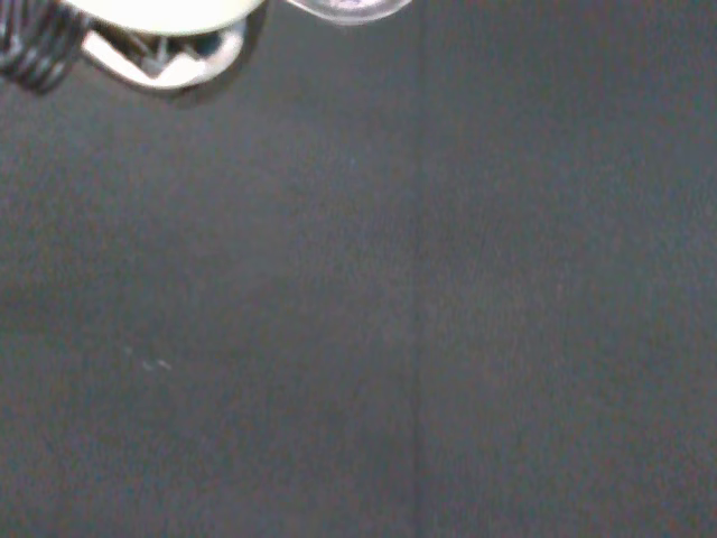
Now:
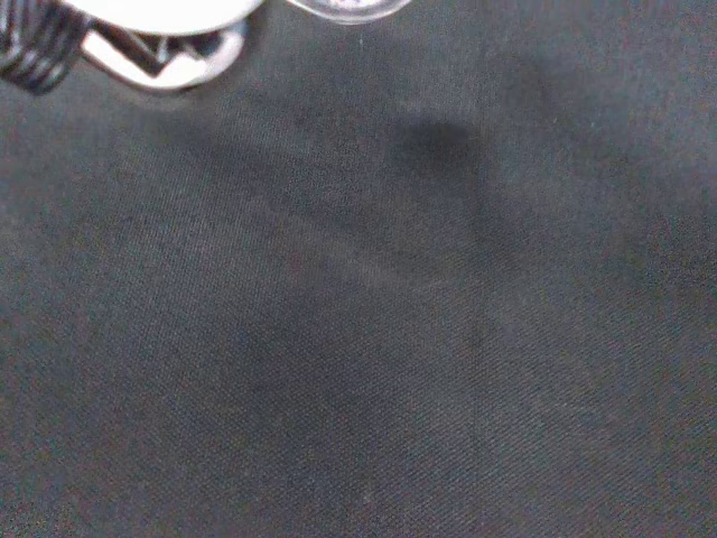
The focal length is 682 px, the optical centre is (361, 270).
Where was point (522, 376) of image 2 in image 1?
[446, 334]
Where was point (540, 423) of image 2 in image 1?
[456, 357]
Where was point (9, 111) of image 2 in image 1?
[162, 192]
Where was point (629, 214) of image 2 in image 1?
[505, 253]
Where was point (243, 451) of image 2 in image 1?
[302, 366]
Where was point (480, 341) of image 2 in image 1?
[423, 316]
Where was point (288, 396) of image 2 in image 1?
[323, 341]
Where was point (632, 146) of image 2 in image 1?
[507, 216]
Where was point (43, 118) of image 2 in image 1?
[181, 196]
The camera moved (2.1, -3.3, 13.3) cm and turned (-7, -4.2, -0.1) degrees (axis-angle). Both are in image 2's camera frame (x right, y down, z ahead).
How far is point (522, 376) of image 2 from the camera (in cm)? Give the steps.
In image 1: (446, 334)
Lens distortion: small
Corrected for the turn = (446, 334) rotated by (7, 4.2, 0.1) degrees = (497, 251)
Parallax in y = 251 - 376 = -125 px
Pixels from centre = 251 - 270 = -19 px
Depth = (focal length · move down - pixels from centre · move ahead) / parallax = (682 · (-3.3) - (-19) · 13.3) / (-125) = (-2250.6 - (-252.7)) / (-125) = -1997.9 / (-125) = 16.0 cm
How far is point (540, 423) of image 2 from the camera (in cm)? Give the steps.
In image 1: (456, 357)
Lens distortion: small
Corrected for the turn = (456, 357) rotated by (7, 4.2, 0.1) degrees = (507, 274)
Parallax in y = 274 - 423 = -149 px
Pixels from centre = 274 - 270 = 4 px
Depth = (focal length · move down - pixels from centre · move ahead) / parallax = (682 · (-3.3) - 4 · 13.3) / (-149) = (-2250.6 - 53.2) / (-149) = -2303.8 / (-149) = 15.5 cm
